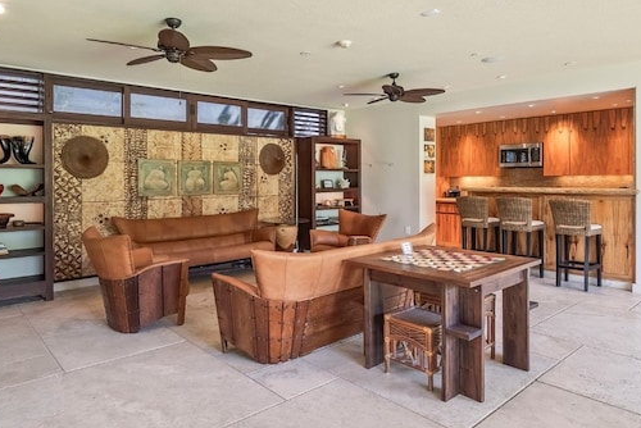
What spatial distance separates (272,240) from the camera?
264 inches

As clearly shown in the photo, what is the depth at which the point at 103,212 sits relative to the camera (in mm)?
6051

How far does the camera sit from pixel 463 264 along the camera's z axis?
3115mm

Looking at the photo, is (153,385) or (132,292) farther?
(132,292)

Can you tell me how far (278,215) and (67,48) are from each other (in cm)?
416

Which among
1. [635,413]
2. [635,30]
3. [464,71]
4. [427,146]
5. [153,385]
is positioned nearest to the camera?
[635,413]

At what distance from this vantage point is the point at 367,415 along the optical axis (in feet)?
8.70

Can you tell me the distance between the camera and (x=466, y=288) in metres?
2.90

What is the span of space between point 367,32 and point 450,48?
3.37 feet

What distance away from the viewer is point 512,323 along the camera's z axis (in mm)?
3267

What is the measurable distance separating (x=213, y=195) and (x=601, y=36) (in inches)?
212

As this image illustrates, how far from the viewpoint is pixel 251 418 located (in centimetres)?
266

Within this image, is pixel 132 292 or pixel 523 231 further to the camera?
pixel 523 231

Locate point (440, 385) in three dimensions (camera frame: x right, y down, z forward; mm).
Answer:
(802, 1139, 3030)

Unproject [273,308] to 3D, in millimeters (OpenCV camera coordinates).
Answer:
(-329, 665, 3232)

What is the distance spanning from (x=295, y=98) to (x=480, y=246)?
380cm

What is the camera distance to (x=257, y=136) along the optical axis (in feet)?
24.8

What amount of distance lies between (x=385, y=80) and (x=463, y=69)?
1059 mm

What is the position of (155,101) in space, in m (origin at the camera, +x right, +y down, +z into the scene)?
(-2.37, -1.62, 6.51)

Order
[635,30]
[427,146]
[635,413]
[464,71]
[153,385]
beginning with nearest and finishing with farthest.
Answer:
[635,413] → [153,385] → [635,30] → [464,71] → [427,146]

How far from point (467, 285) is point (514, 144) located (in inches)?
269

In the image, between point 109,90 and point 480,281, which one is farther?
point 109,90

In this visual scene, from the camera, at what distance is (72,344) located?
3.94 meters
